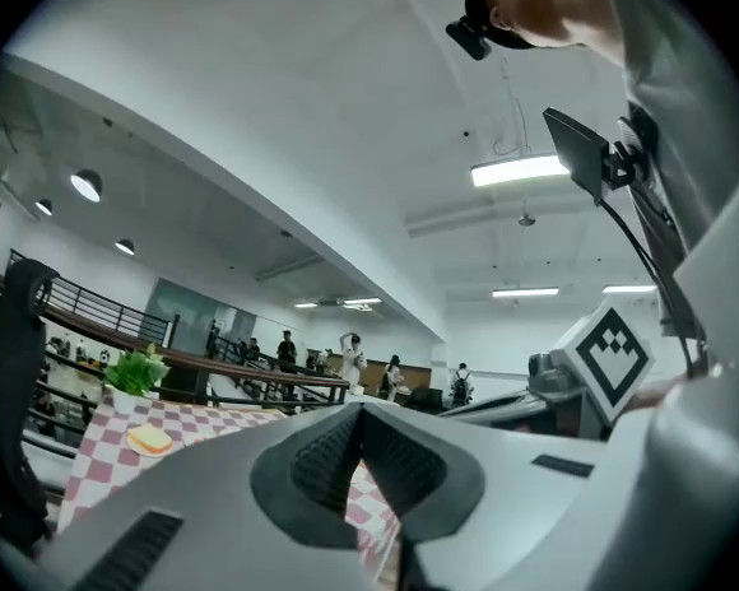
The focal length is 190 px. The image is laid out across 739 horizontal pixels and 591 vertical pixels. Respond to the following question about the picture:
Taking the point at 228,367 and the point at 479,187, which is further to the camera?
the point at 479,187

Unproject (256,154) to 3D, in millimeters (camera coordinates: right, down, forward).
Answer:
(-840, -1102, 1161)

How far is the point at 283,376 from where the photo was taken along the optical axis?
1304 millimetres

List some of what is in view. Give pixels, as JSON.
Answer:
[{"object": "bread", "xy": [149, 442]}]

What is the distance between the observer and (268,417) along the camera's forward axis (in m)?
0.92

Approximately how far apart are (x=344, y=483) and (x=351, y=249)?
6.665 feet

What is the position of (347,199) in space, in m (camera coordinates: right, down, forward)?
(-0.238, -1.078, 2.024)

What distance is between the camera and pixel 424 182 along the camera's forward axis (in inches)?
96.47

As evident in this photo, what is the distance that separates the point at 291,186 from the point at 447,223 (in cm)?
234.9

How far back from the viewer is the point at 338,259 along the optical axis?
193.0 centimetres

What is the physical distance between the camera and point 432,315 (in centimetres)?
400.9

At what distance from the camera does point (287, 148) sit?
54.65 inches

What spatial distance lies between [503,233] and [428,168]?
1655 mm

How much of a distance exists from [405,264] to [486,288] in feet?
8.37

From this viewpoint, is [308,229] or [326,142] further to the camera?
[326,142]

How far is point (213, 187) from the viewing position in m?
2.45

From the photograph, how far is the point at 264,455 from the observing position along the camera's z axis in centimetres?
4.6

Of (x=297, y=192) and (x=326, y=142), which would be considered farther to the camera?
(x=326, y=142)
